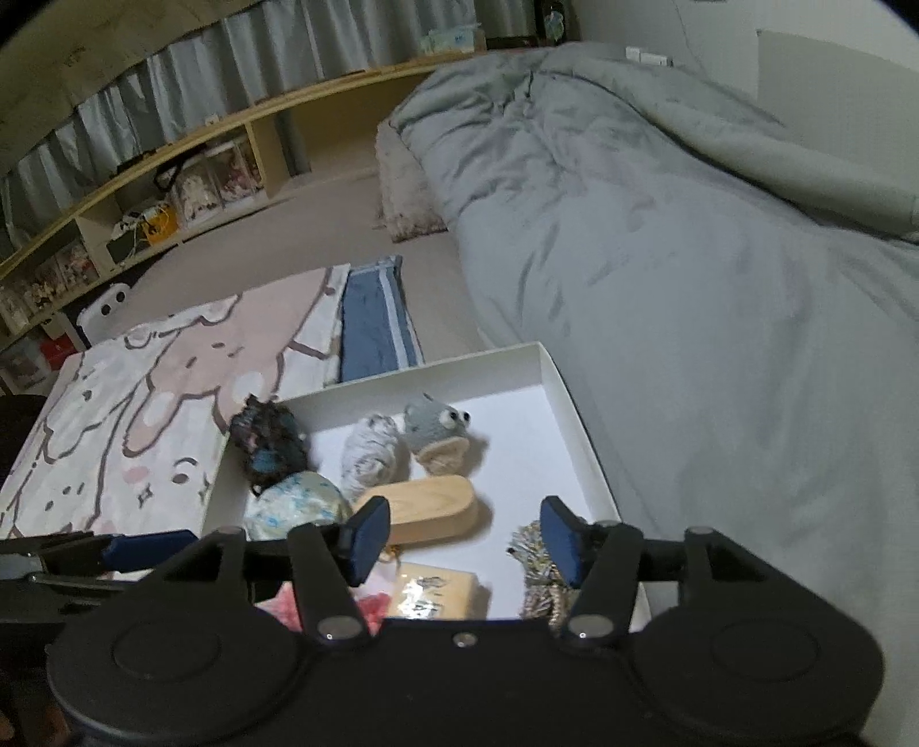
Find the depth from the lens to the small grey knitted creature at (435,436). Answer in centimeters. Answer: About 33.5 cm.
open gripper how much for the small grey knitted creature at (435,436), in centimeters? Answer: About 5.5 cm.
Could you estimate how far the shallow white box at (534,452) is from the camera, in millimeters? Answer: About 361 mm.
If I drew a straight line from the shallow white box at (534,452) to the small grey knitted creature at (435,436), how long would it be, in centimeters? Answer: About 8.8 cm.
